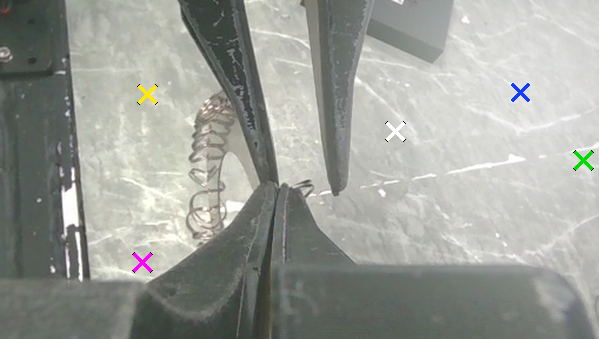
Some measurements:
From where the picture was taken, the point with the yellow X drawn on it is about 45 cm away.
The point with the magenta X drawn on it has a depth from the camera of 39 cm.
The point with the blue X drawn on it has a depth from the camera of 57 cm.
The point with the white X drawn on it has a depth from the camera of 50 cm.
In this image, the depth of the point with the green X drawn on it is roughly 56 cm.
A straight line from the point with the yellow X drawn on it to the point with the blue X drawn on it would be 40 cm long.
